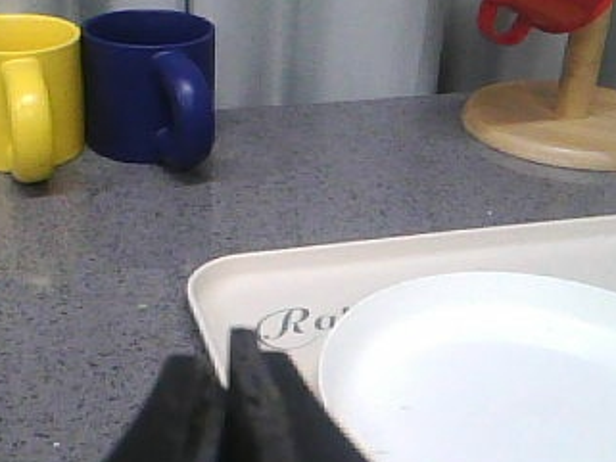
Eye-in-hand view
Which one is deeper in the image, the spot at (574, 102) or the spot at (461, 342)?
The spot at (574, 102).
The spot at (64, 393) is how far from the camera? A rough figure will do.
16 inches.
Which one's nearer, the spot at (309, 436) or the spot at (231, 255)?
The spot at (309, 436).
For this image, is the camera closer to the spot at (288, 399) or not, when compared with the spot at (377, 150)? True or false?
True.
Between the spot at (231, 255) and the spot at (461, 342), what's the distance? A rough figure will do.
5 inches.
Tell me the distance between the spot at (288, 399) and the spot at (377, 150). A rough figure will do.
22 inches.
